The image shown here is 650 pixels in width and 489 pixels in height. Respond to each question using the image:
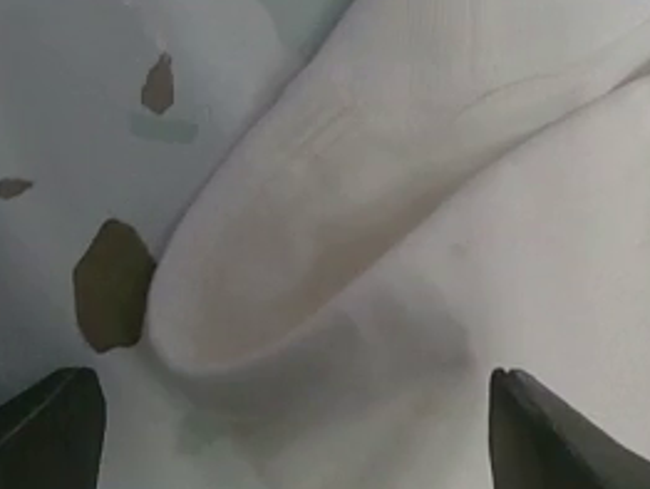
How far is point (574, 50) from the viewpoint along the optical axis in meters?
0.163

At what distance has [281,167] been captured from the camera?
0.150m

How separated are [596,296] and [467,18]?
0.061 meters

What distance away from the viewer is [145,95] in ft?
0.469

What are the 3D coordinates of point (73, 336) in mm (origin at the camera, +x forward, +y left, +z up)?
(149, 39, -14)

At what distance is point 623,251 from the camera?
18.1 cm

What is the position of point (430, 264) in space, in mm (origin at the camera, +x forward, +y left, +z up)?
(165, -18, -3)

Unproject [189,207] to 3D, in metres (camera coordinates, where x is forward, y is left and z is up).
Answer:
(0.151, 0.021, 0.006)

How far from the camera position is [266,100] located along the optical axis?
15.1 cm

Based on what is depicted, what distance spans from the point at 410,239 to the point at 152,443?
5.4 cm

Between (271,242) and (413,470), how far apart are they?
0.054 m

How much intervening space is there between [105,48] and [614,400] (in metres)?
0.120

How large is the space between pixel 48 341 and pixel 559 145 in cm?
9.1

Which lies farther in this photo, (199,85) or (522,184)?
(522,184)

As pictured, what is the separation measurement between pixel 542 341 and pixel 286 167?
0.205 feet

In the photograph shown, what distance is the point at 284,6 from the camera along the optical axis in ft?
0.483

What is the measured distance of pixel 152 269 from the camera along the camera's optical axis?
5.95 inches

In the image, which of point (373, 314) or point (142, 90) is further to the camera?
point (373, 314)

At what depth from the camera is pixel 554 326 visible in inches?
7.08

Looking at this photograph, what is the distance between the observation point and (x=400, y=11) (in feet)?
0.491
